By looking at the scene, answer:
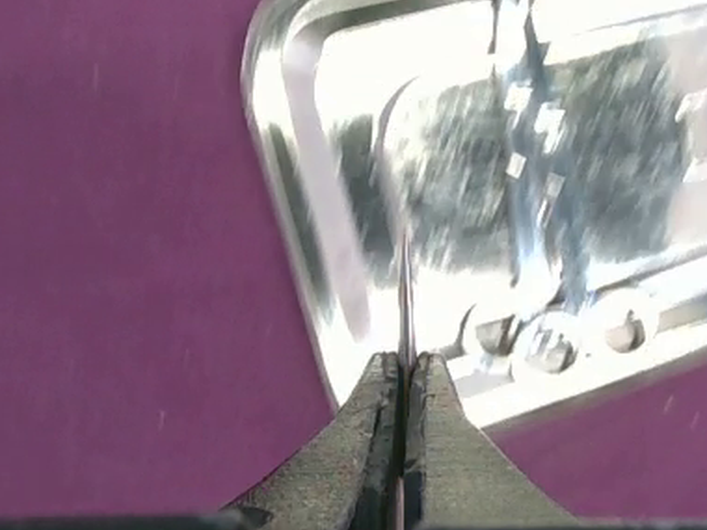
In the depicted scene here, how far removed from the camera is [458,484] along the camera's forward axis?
0.08 m

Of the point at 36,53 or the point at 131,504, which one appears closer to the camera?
the point at 36,53

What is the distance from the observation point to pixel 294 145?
234 mm

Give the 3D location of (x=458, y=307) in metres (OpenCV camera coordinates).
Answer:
(0.037, 0.015, 0.254)

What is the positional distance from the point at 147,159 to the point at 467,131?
0.10 metres

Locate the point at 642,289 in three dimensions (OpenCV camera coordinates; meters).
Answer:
(0.108, 0.009, 0.261)

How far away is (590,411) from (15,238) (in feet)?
0.67

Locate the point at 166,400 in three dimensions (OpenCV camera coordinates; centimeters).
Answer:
(-6.0, 4.4, 25.0)

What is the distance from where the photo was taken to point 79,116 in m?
0.23

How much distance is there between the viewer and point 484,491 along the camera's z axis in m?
0.08

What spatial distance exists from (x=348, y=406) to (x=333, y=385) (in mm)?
142

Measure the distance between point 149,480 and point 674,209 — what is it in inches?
8.17

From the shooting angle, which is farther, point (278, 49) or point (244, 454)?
point (244, 454)

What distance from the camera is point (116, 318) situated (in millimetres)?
242

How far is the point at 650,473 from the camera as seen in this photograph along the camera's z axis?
0.919ft

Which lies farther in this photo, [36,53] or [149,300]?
[149,300]

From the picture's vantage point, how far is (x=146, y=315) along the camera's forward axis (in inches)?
9.55

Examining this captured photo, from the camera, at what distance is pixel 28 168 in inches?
8.99

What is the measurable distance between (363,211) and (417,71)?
0.161 ft

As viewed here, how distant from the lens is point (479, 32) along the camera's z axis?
0.765ft

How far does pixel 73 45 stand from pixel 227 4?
46 millimetres
